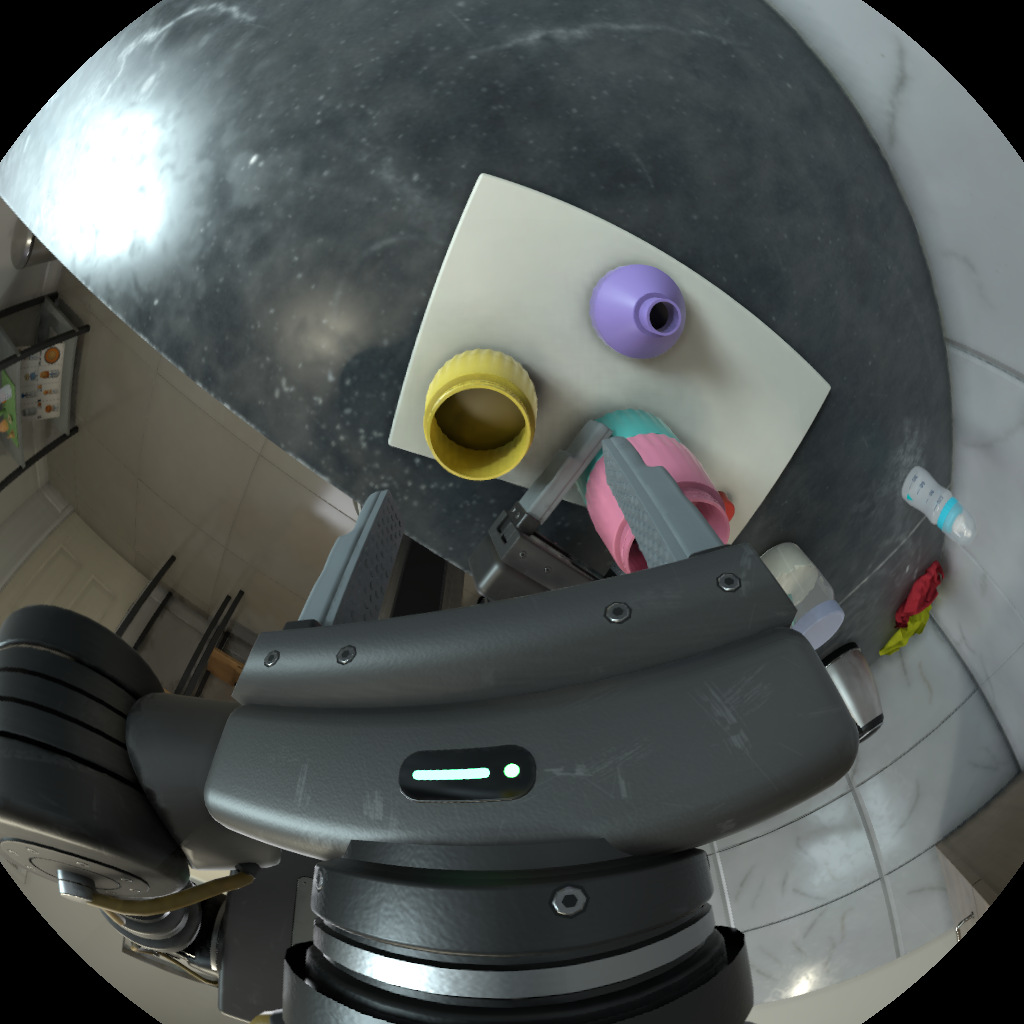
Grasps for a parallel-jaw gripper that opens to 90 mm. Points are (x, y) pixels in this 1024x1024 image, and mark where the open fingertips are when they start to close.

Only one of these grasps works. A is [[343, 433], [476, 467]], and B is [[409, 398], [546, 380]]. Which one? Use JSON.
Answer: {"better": "B", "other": "finger_hits_object"}

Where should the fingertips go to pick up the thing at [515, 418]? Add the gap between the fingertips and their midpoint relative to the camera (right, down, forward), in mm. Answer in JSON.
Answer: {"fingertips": [[410, 405], [549, 420]], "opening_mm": 84, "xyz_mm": [-19, -59, 214]}

